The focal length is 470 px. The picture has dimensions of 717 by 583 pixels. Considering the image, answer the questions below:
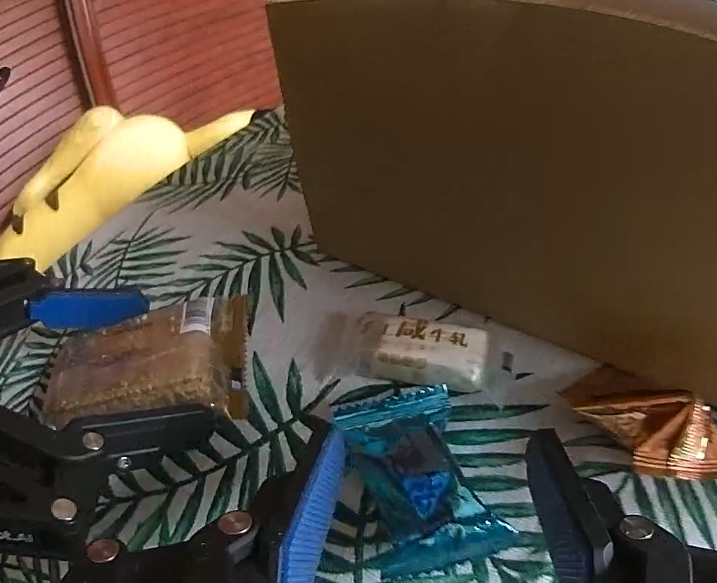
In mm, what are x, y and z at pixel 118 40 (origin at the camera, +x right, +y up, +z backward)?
(-430, 429, -640)

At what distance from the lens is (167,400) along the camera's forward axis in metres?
0.152

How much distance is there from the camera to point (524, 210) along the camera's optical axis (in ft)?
0.440

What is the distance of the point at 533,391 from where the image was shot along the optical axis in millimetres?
152

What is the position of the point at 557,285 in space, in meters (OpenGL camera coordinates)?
(0.066, 0.002, -0.145)

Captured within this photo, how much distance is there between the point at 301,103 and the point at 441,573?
0.166 meters

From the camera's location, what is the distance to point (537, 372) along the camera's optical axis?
15.7 cm

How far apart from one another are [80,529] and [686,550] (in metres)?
0.135

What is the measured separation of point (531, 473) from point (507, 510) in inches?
1.03

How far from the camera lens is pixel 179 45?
74.5cm

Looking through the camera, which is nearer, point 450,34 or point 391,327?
point 450,34

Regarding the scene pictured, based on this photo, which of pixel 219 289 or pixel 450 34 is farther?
pixel 219 289

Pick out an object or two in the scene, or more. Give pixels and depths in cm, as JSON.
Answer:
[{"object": "teal snack wrapper", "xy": [423, 479], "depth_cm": 11.7}, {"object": "white snack bar", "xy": [427, 347], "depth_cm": 15.5}, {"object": "cardboard box", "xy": [634, 207], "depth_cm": 10.8}, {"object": "copper foil pack", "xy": [662, 430], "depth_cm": 10.7}]

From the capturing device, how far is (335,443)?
0.374ft

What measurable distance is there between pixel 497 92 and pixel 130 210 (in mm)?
278

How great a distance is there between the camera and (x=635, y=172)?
0.101 metres

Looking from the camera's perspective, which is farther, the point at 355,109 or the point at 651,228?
the point at 355,109

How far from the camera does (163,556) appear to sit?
74mm
